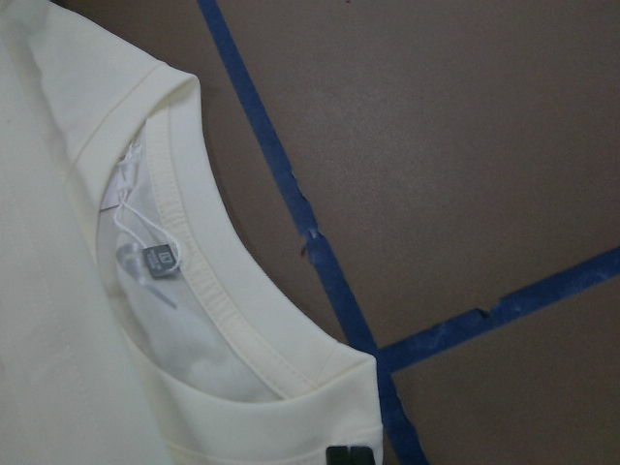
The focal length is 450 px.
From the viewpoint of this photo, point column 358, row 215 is 7.8 inches away.
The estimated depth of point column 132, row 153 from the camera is 8.5 inches.
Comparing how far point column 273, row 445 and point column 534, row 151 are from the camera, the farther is point column 534, row 151.
